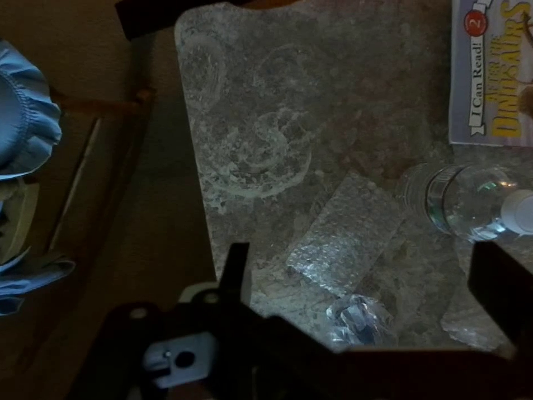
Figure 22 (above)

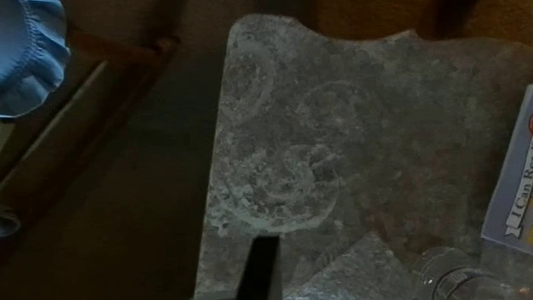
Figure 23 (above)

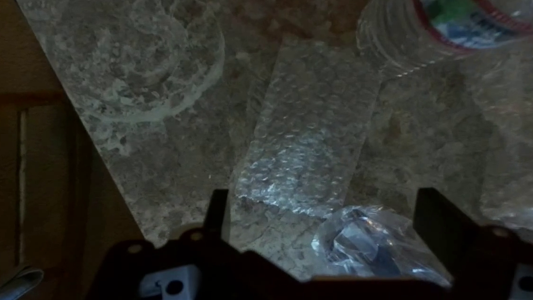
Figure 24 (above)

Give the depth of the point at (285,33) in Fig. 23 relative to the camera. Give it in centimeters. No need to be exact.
56
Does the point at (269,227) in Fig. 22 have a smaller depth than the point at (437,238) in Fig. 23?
Yes
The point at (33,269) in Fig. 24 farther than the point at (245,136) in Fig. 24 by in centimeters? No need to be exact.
31
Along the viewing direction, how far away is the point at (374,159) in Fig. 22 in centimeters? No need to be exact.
44
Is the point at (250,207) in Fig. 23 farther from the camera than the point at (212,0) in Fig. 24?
Yes
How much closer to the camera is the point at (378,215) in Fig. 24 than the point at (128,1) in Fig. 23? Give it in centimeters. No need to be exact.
89
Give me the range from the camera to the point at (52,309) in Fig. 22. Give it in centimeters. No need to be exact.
106
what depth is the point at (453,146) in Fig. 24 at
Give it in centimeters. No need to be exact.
27
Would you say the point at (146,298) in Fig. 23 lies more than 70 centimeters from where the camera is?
Yes
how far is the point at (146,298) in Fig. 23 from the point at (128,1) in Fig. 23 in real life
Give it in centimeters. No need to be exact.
58
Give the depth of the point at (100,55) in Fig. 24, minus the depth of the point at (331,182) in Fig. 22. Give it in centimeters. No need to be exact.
-19
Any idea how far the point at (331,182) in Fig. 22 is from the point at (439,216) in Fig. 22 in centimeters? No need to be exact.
14
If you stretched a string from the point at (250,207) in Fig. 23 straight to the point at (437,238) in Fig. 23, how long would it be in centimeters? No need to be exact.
19
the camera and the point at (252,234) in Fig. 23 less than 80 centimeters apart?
Yes
